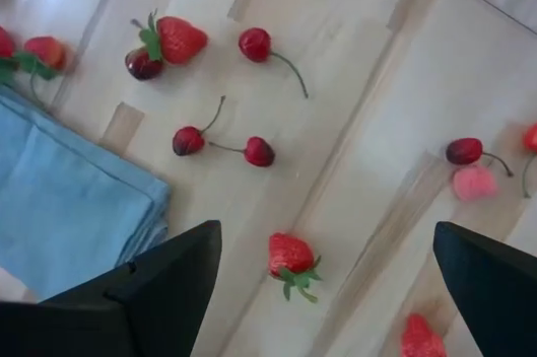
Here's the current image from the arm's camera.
Query: Gripper aimed at the strawberry located at (291,258), within 3.6 centimetres? Write 1 for yes and 0 for no.
Result: 0
Query: How far left/right must the TCP travel to sit in line with the blue cloth located at (53,211) in cm?
Result: left by 20.1 centimetres
Query: Along the line the hand is pointing, how far ahead of the fingertips does the blue cloth located at (53,211) lie in cm?
Result: about 13.1 centimetres
Query: Determine the axial distance between the fingertips and the strawberry located at (291,258). Use cm.
Result: about 9.5 centimetres
